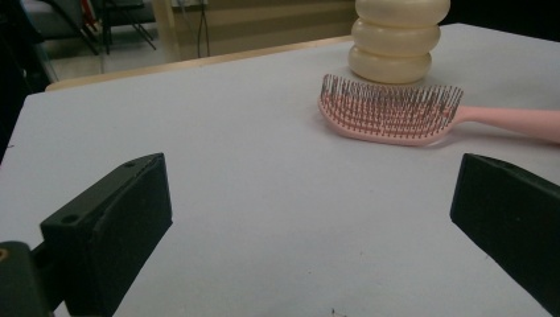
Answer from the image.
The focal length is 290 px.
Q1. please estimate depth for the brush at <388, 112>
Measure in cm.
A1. 26.8 cm

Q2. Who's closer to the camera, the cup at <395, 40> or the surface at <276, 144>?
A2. the surface at <276, 144>

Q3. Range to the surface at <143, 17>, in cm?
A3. 284.8 cm

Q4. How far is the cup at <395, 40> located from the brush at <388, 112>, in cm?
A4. 10.4 cm

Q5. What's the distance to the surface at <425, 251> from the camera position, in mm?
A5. 159 mm

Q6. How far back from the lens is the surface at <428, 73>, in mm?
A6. 391 mm

